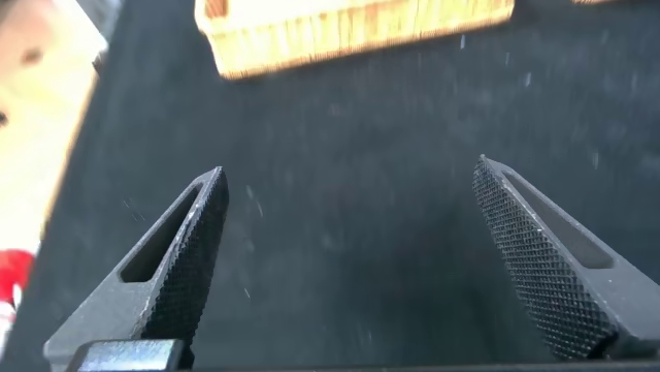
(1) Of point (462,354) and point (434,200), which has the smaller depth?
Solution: point (462,354)
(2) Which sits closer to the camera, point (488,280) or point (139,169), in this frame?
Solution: point (488,280)
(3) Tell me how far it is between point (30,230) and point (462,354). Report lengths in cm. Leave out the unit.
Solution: 145.8
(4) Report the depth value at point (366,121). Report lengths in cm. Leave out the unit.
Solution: 36.2
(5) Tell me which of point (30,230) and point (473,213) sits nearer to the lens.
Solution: point (473,213)
